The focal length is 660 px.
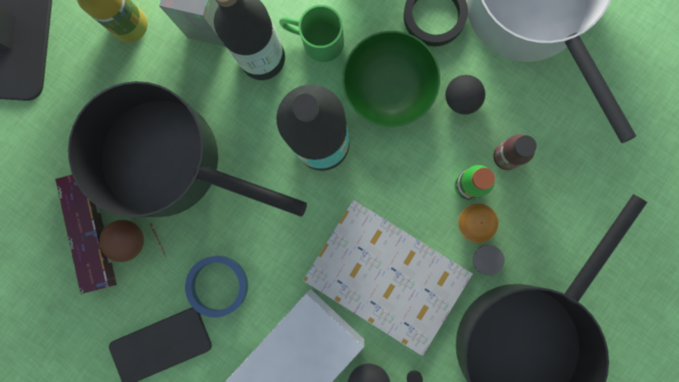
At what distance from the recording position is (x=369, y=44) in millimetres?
1049

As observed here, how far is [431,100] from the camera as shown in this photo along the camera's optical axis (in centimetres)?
103.1

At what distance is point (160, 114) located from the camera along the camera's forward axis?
1.086 metres

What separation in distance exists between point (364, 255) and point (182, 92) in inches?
15.76

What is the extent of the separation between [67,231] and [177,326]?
0.750 feet

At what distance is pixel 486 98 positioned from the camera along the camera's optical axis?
1.072m

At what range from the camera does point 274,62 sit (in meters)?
1.027

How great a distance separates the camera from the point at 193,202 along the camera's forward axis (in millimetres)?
1057

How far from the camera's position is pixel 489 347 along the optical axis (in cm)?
104.1

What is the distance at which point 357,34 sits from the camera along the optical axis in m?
1.087

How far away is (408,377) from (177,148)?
0.518m

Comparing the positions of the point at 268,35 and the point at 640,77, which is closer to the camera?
the point at 268,35

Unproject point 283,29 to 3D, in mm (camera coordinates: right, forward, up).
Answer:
(-92, 1092, 265)

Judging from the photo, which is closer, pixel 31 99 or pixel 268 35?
pixel 268 35

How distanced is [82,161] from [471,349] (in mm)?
667

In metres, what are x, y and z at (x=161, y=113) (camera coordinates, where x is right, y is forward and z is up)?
(-0.292, 1.086, 0.127)

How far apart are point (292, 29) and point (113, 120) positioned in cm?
32.7

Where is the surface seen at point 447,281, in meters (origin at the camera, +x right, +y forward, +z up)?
(0.169, 1.041, -0.142)

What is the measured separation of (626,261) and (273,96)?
2.037ft

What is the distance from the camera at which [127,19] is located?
1.023 m

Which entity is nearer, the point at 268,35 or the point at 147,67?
the point at 268,35
